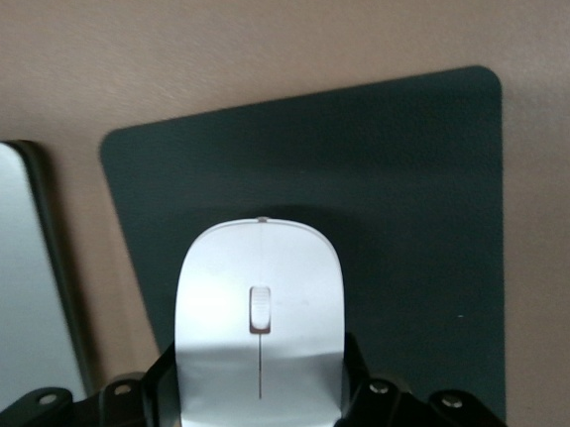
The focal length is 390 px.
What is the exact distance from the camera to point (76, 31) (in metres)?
0.148

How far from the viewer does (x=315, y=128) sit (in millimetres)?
154

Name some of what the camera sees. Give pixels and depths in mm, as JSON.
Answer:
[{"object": "mouse", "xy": [260, 324], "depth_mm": 125}]

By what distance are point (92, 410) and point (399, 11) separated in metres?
0.168

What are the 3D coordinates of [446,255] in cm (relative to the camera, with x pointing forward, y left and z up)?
(16.6, -7.0, -1.8)

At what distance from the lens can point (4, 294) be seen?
16.6cm

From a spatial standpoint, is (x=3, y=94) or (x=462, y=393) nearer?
(x=462, y=393)

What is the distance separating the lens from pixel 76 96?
6.07 inches

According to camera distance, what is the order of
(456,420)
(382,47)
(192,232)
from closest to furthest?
(456,420) < (382,47) < (192,232)

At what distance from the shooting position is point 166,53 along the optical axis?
14.9 cm

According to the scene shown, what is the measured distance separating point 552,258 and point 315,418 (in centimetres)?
12.4

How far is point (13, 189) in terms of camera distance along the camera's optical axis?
153 millimetres

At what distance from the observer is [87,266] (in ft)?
0.570

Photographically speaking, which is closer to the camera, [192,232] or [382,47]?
[382,47]

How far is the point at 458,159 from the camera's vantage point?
156 millimetres

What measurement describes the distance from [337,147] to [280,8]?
5.6 centimetres

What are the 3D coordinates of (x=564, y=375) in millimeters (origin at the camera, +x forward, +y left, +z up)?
(182, -135, -79)

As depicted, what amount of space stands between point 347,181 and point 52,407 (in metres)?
0.124
